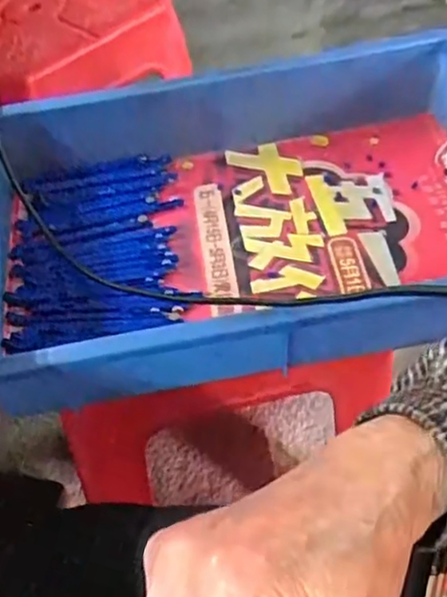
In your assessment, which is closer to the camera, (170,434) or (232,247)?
(232,247)

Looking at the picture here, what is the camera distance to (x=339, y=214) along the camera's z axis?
57.3 cm

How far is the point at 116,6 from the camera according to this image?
3.244 feet

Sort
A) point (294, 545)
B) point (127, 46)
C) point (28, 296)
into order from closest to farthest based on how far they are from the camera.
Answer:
point (294, 545)
point (28, 296)
point (127, 46)

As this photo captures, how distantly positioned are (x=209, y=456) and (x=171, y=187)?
473mm

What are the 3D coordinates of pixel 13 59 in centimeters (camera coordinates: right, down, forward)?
(-25.9, -28.9, 83.3)

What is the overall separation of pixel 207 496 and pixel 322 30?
1.59 m

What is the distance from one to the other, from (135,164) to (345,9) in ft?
5.43

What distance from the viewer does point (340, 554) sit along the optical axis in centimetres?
16.9

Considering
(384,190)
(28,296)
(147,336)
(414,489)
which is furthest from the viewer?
(384,190)

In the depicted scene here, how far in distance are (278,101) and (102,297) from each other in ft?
0.83

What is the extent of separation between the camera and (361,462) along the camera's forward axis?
8.02 inches

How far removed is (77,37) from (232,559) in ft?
2.93

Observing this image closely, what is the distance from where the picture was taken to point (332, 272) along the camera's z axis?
52.3 cm

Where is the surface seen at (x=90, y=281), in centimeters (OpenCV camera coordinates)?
(-10.6, -1.2, 51.3)

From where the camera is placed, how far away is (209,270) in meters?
0.54

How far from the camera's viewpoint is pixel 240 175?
620 mm

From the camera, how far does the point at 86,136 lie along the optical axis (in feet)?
2.00

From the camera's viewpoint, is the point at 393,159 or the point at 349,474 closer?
the point at 349,474

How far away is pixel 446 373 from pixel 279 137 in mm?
431

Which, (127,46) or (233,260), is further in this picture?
(127,46)

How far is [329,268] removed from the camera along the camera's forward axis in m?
0.52

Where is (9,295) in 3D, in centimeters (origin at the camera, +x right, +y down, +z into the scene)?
(-17.6, -0.1, 53.1)
